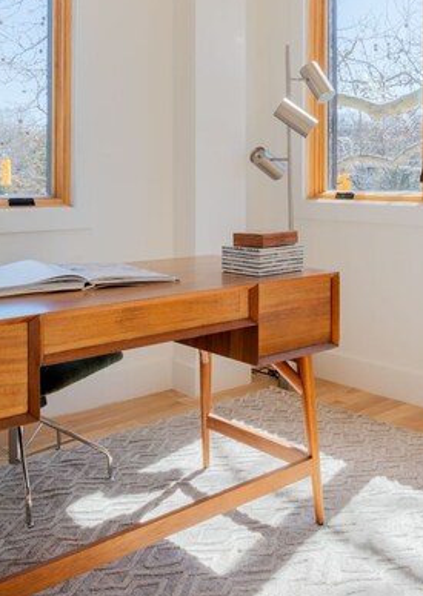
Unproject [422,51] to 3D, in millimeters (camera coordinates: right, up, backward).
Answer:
(967, 1132, -3502)

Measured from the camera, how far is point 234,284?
6.48 ft

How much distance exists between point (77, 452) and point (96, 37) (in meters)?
1.82

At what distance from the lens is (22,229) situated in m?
3.23

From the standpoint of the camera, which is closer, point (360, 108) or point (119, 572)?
point (119, 572)

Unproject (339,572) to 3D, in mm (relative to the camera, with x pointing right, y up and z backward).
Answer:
(344, -739, -2072)

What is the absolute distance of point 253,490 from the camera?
6.96 ft

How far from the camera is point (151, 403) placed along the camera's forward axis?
3.62 m

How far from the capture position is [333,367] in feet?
13.0

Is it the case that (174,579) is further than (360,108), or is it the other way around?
(360,108)

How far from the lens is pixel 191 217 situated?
3.66 m

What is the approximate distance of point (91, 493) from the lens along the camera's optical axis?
8.44ft

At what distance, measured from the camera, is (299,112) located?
11.0 feet

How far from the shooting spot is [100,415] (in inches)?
135

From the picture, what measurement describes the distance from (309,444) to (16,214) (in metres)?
1.66

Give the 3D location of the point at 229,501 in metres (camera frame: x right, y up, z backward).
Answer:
(0.05, -0.55, -2.06)

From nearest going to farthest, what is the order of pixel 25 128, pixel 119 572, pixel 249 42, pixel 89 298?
pixel 89 298 < pixel 119 572 < pixel 25 128 < pixel 249 42

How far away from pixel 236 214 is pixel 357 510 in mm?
1784

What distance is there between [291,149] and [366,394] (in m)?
1.31

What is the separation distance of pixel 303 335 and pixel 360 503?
2.27 ft

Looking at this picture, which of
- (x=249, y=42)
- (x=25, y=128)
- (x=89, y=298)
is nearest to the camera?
(x=89, y=298)

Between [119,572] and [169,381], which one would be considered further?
[169,381]

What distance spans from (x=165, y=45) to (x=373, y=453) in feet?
7.00
